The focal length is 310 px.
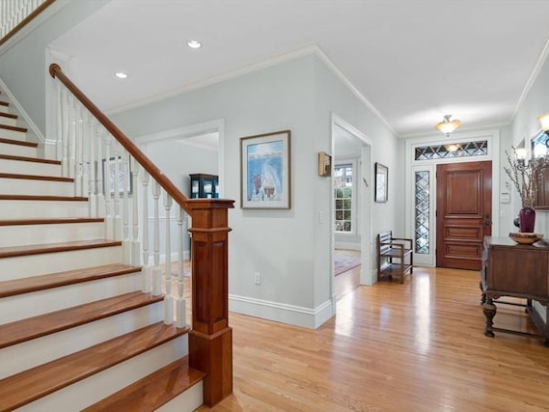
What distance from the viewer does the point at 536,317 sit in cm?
312

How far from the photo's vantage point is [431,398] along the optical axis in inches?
75.9

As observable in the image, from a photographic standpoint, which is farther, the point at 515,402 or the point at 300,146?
the point at 300,146

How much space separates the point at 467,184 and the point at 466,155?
54cm

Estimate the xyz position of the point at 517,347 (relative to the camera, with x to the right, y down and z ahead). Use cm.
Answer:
(201, 117, 263)

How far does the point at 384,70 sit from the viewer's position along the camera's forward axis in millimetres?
3408

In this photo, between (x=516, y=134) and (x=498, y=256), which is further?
(x=516, y=134)

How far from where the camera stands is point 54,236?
2.18 metres

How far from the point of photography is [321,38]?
2.75 metres

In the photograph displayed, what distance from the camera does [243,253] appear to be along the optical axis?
334 cm

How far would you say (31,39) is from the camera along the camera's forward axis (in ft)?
10.1

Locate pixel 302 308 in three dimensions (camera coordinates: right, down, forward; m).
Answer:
(0.27, 0.98, 2.99)

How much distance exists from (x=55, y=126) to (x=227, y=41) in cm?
183

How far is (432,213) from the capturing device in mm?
6036

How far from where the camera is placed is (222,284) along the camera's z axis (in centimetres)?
183

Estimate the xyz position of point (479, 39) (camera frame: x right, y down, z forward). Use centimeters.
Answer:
(180, -147, 279)

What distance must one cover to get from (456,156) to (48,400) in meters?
6.56

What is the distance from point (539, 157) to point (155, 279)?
363 cm

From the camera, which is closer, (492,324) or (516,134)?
(492,324)

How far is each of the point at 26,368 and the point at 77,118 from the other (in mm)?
2055

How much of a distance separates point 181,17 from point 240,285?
2552mm

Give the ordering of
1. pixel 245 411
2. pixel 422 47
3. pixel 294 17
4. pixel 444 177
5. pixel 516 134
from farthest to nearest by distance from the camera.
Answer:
pixel 444 177 → pixel 516 134 → pixel 422 47 → pixel 294 17 → pixel 245 411

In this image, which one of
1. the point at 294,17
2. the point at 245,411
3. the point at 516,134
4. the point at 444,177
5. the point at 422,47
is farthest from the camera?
the point at 444,177
